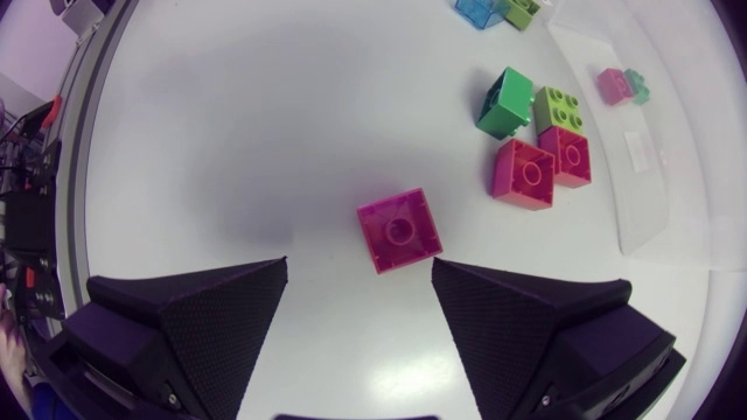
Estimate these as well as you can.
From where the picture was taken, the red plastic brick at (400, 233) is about 5 inches away.
